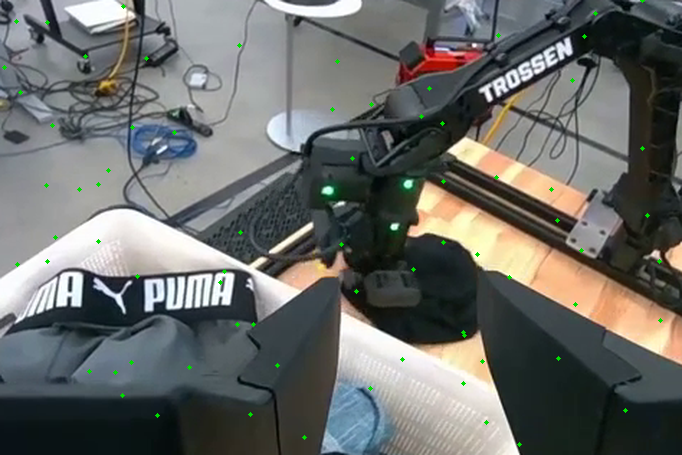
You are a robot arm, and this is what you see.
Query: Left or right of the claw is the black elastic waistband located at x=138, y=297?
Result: left
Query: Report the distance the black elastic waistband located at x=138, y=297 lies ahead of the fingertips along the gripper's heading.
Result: 21.9 cm
